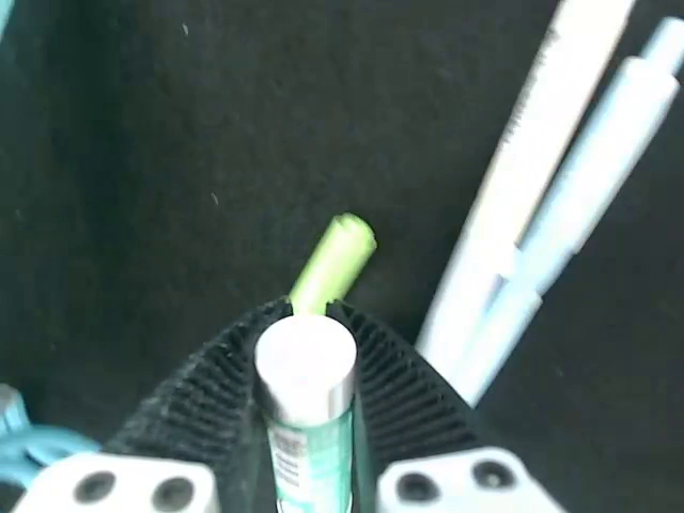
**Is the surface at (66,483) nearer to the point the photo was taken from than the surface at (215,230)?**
yes

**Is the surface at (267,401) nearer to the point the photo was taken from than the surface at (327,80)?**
yes

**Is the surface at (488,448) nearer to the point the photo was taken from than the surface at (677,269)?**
yes

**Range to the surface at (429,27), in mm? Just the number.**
119

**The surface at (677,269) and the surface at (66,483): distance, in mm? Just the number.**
158

